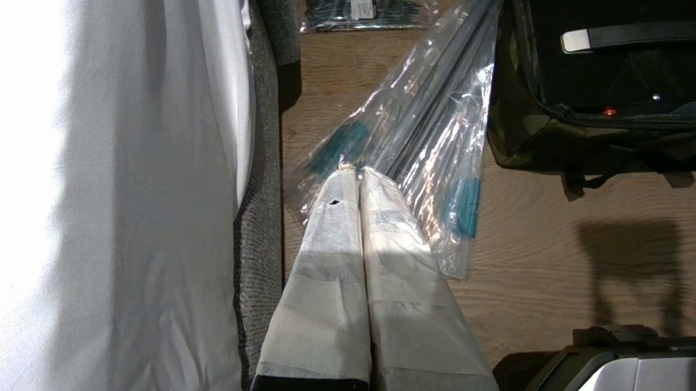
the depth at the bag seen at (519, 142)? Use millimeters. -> 643 mm.
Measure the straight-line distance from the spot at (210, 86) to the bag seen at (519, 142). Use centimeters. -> That's roughly 47.9 cm.
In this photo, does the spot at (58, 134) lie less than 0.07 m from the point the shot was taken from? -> No.
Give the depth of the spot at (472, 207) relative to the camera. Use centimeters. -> 67.0 cm.
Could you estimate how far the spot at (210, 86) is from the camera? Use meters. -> That's 0.282 m.
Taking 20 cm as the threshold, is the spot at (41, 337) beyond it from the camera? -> No.
